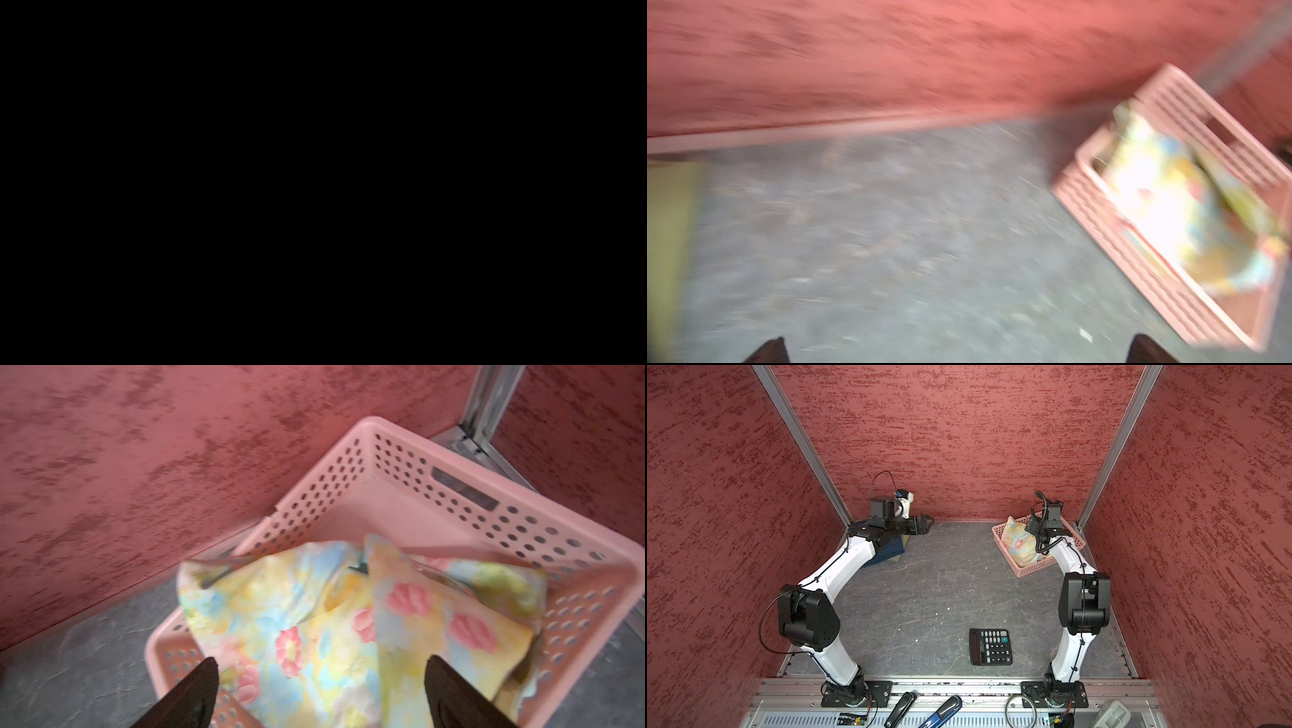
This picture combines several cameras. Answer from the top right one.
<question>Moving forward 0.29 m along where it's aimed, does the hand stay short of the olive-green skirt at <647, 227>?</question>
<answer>No</answer>
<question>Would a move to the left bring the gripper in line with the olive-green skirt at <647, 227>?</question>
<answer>Yes</answer>
